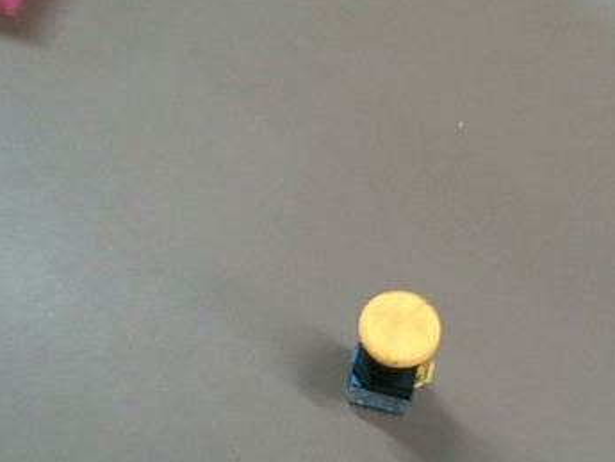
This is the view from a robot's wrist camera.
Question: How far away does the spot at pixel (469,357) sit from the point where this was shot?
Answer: 0.383 metres.

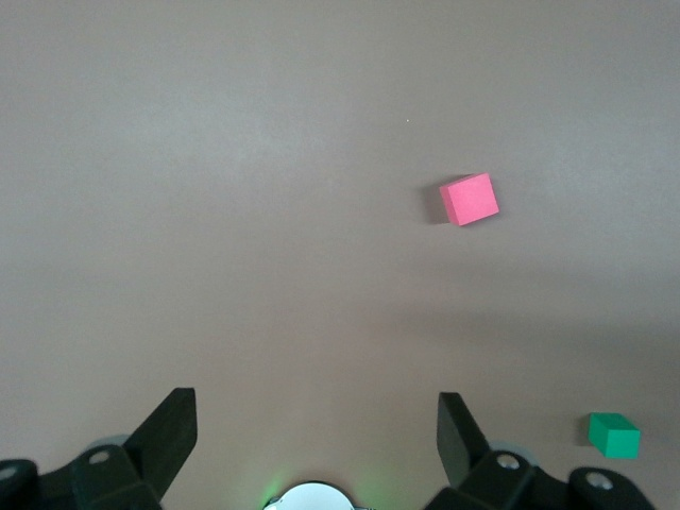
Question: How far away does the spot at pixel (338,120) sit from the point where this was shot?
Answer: 0.628 metres.

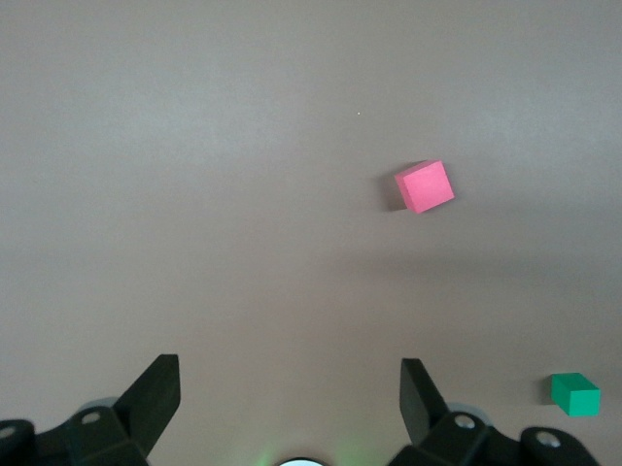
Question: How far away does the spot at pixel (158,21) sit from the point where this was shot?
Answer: 0.557 metres.

